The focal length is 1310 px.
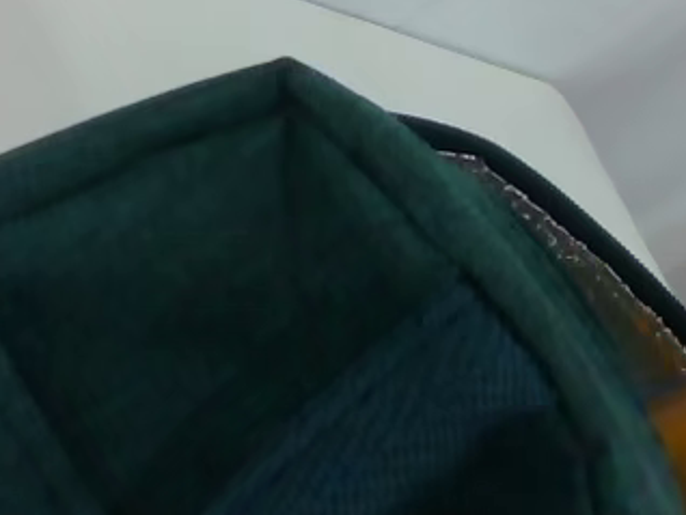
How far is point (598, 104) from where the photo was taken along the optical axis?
3.162ft

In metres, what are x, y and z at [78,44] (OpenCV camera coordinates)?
(-0.096, -0.078, 0.471)

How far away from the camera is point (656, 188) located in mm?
1264

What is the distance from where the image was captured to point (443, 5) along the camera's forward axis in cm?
70.4

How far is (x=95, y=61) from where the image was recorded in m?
0.47

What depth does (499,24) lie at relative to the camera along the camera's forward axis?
75.8 cm

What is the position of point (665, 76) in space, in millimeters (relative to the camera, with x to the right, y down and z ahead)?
(233, -132, 968)

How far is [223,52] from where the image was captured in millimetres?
554

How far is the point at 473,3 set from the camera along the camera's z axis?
0.72 metres

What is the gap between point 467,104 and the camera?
2.449 ft

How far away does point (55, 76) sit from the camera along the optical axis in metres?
0.45
